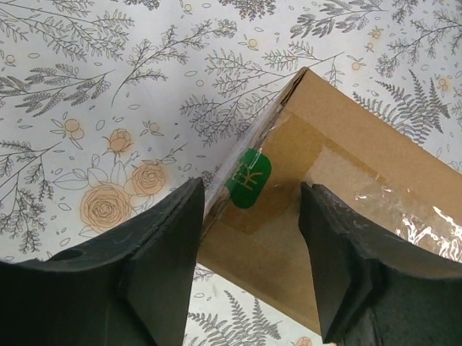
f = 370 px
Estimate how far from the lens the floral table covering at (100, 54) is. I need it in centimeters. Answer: 29.8 centimeters.
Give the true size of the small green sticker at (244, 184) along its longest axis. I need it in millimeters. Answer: 23 millimeters.
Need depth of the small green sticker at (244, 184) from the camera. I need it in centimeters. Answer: 14.5 centimeters.
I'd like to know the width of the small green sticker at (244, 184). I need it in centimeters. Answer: 1.3 centimeters.
